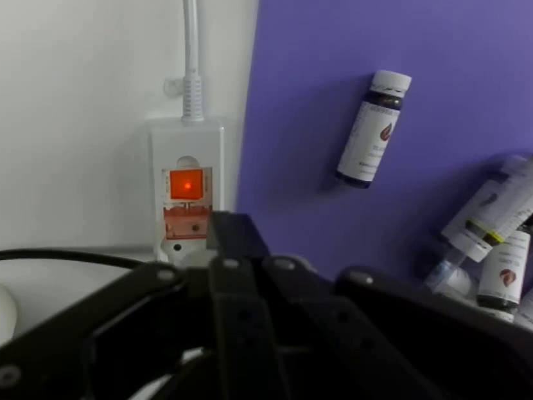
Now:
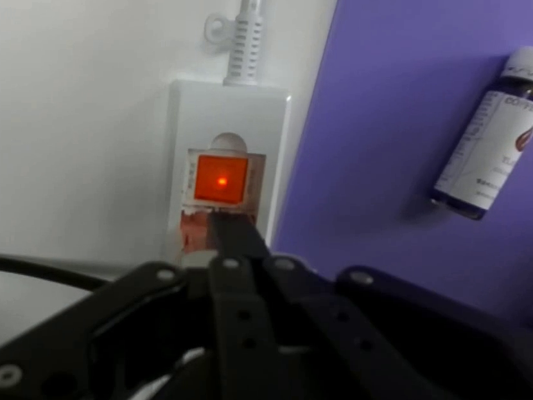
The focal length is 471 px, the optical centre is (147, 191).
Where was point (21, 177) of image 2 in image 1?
[56, 195]
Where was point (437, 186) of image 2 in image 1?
[338, 168]
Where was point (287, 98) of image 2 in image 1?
[221, 128]
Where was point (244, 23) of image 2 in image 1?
[188, 82]
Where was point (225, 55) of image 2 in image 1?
[180, 98]
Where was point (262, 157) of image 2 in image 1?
[210, 168]
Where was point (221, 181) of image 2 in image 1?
[187, 186]
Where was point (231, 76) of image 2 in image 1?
[185, 116]
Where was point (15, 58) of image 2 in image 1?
[42, 118]
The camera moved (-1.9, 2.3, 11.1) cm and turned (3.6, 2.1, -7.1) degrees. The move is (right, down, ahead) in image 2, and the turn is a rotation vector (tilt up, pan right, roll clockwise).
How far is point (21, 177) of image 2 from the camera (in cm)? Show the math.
Match in image 1: (56, 195)
Lens distortion: small
With the camera's turn undone = (56, 195) rotated by (-3.6, -2.1, 7.1) degrees = (36, 212)
Parallax in y = 212 - 177 = 35 px
Pixels from centre = 212 - 191 = 21 px
Depth = (focal length · move down - pixels from centre · move ahead) / parallax = (471 · 2.3 - 21 · 11.1) / 35 = (1083.3 - 233.1) / 35 = 850.2 / 35 = 24.3 cm
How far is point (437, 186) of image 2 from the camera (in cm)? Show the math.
Match in image 1: (338, 168)
Lens distortion: small
With the camera's turn undone = (338, 168) rotated by (-3.6, -2.1, 7.1) degrees = (318, 220)
Parallax in x = 318 - 437 = -119 px
Pixels from centre = 318 - 147 = 171 px
Depth = (focal length · move right - pixels from centre · move ahead) / parallax = (471 · (-1.9) - 171 · 11.1) / (-119) = (-894.9 - 1898.1) / (-119) = -2793 / (-119) = 23.5 cm
